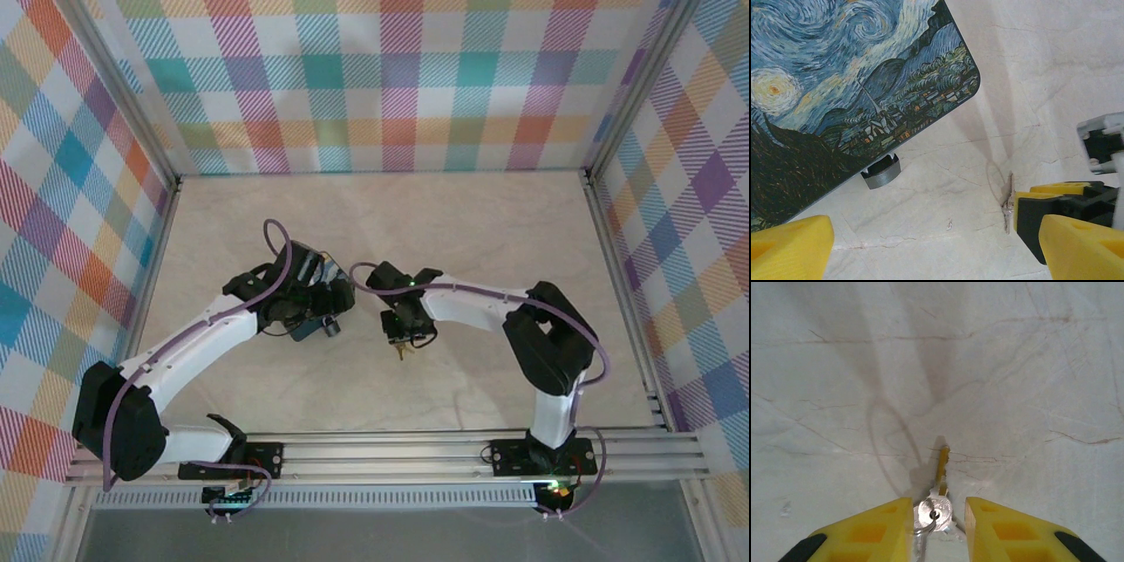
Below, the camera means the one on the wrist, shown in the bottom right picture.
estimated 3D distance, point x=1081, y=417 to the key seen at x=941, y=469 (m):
0.06
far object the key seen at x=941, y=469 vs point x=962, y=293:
key seen at x=941, y=469
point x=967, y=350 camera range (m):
0.09
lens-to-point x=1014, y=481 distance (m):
0.11
